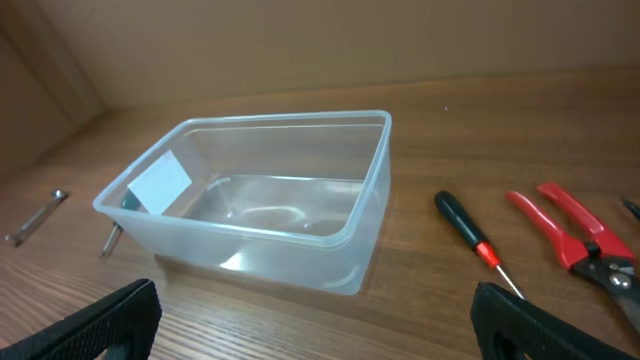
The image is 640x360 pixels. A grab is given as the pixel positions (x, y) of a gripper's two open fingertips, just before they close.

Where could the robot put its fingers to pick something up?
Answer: [[447, 237], [483, 223]]

